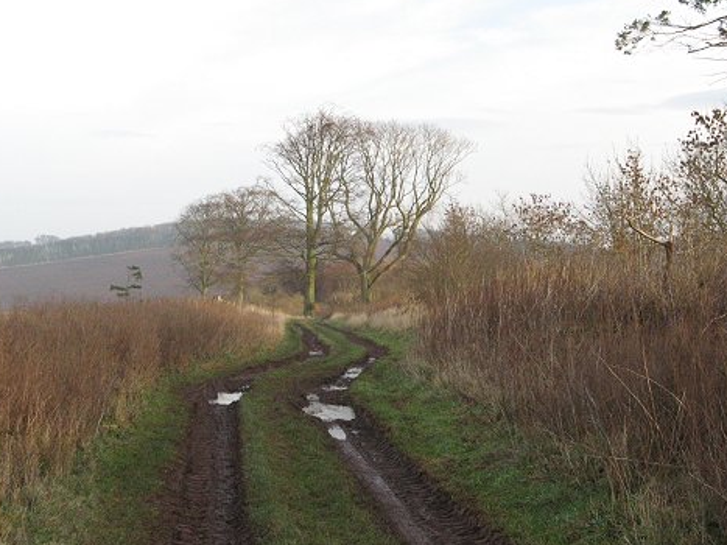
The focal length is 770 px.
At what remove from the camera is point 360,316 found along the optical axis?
40712 millimetres

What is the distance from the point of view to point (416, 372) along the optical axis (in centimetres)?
1697

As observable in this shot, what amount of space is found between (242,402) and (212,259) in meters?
37.6

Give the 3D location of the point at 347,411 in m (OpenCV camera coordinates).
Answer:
(-0.29, 2.64, 14.53)

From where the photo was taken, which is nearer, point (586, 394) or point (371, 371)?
point (586, 394)

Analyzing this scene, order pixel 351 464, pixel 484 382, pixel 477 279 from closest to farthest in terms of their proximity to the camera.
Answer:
pixel 351 464, pixel 484 382, pixel 477 279

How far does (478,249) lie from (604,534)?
895 inches

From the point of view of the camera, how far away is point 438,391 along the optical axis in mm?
14412

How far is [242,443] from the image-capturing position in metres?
11.4

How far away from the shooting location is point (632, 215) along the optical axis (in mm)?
14828

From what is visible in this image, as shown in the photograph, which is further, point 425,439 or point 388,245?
point 388,245

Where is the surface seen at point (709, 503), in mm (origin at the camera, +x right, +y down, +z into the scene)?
(2713, 1814, 5870)

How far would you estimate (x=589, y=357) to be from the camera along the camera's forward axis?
9.03 meters

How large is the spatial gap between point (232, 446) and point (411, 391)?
517 centimetres

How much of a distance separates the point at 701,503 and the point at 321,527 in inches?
136

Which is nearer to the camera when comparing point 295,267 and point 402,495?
point 402,495

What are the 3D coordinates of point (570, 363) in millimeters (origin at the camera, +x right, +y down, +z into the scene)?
(2473, 1087, 9068)

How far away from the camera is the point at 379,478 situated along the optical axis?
938 centimetres

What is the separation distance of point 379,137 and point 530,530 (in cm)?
4318

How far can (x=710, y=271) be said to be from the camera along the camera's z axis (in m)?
10.8

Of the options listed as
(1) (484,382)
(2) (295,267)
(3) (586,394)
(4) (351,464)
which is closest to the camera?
(3) (586,394)

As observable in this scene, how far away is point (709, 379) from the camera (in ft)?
21.2

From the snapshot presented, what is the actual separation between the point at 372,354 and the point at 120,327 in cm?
988
